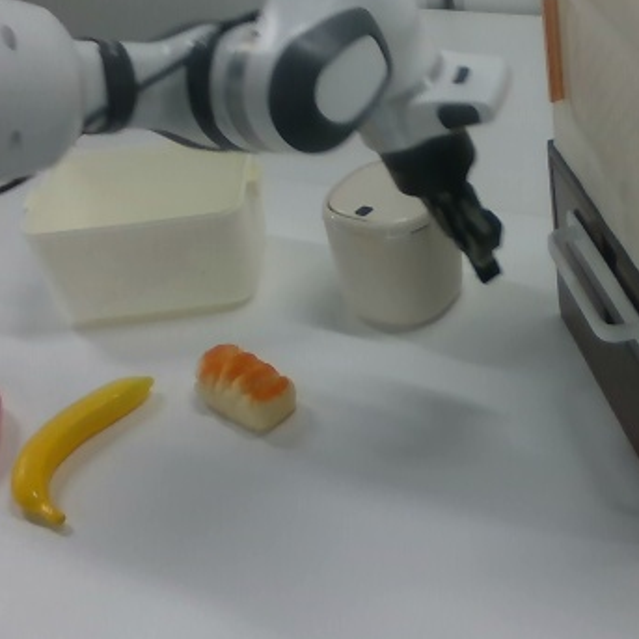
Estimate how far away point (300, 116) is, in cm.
76.8
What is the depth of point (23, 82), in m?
0.60
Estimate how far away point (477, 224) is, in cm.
92.1
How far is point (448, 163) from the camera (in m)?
0.90
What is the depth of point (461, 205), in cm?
92.5
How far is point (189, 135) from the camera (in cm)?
84.1
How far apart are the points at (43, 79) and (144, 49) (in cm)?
20.8
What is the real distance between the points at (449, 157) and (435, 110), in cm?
5.6
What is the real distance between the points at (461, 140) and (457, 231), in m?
0.09
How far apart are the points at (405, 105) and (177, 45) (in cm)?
17.3
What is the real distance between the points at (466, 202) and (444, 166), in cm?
4.1
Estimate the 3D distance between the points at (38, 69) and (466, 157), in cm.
39.1
